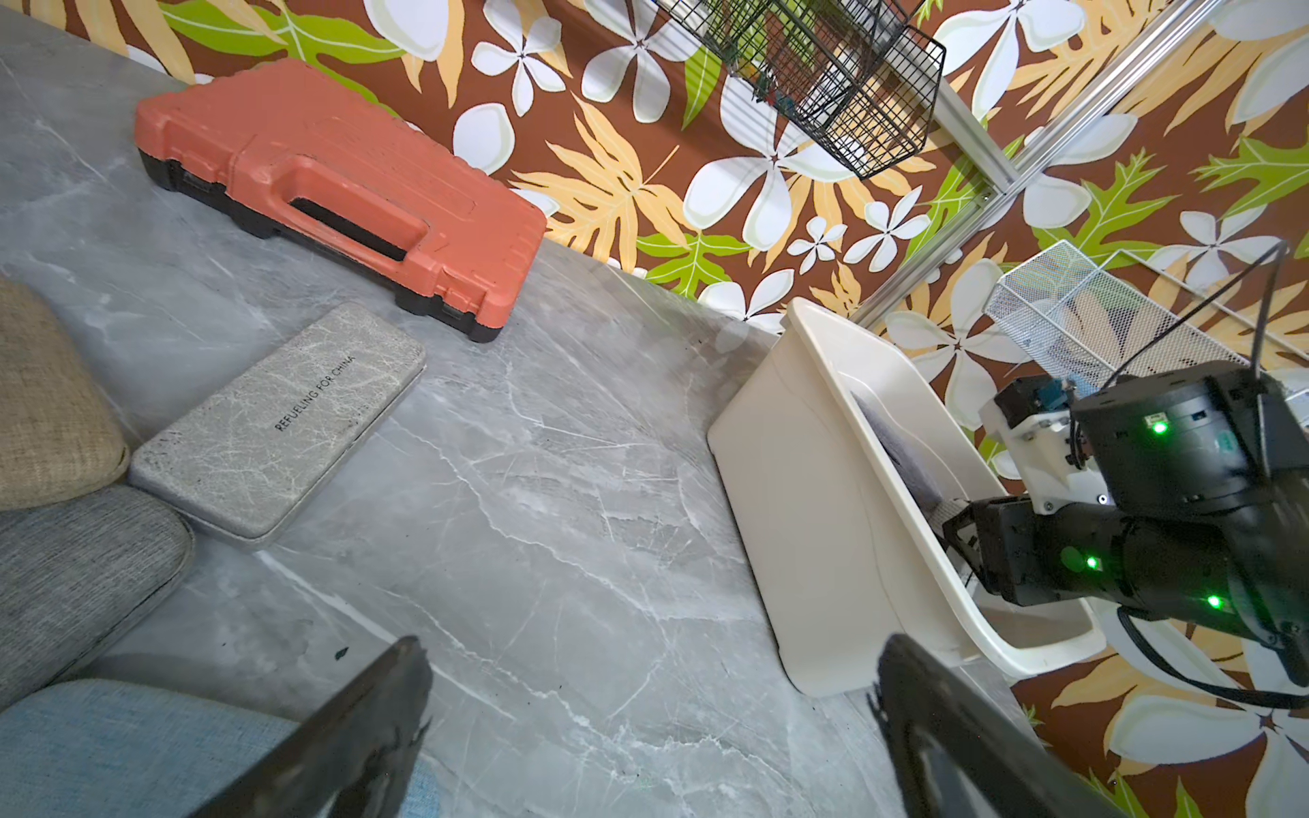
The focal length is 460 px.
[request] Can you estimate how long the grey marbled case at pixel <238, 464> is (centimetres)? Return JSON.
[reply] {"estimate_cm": 15.6}
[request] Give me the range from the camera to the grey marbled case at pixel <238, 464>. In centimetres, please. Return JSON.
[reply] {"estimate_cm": 24.0}
